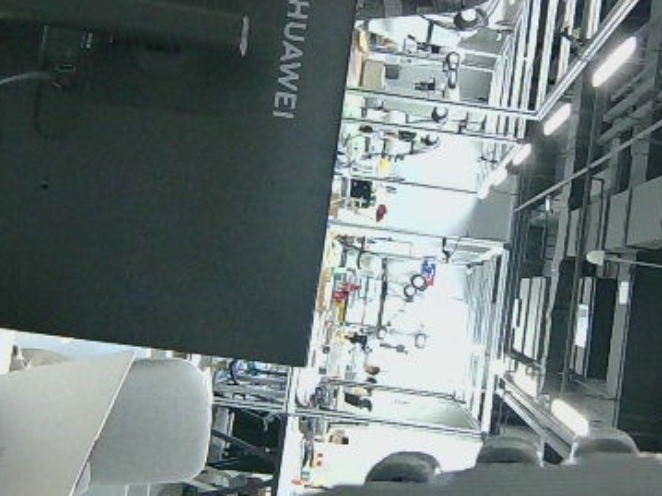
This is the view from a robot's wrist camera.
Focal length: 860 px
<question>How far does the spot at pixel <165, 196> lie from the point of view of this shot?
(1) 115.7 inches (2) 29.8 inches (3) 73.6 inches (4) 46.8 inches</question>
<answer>(2) 29.8 inches</answer>
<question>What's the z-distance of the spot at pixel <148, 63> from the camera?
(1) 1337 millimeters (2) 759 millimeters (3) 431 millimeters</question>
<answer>(2) 759 millimeters</answer>
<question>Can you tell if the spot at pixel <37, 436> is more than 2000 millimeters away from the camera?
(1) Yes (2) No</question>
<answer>(2) No</answer>
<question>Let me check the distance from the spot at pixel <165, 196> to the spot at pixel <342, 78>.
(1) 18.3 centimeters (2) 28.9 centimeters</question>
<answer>(1) 18.3 centimeters</answer>
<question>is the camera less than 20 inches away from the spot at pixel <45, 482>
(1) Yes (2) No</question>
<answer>(2) No</answer>
